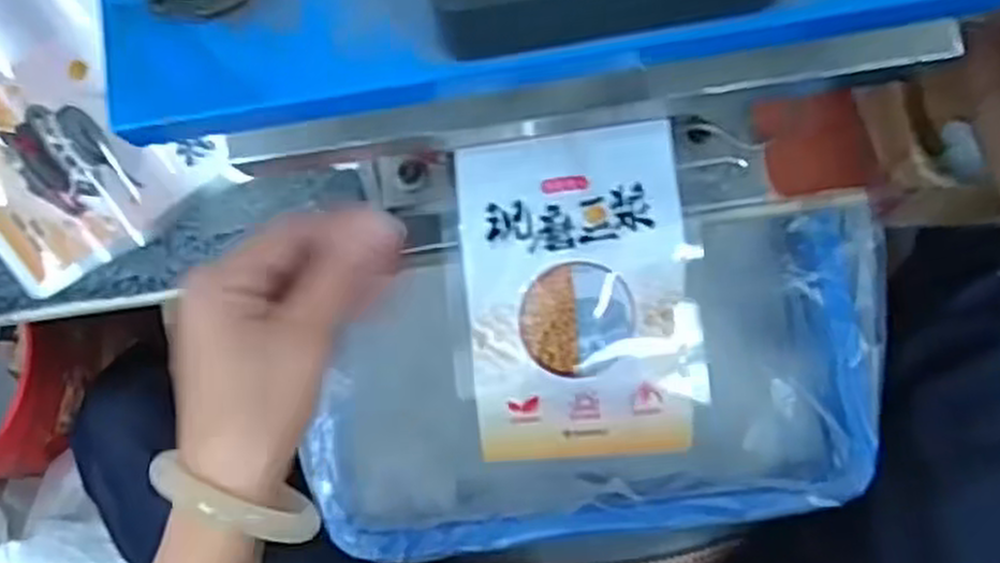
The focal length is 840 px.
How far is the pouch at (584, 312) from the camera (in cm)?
37.2
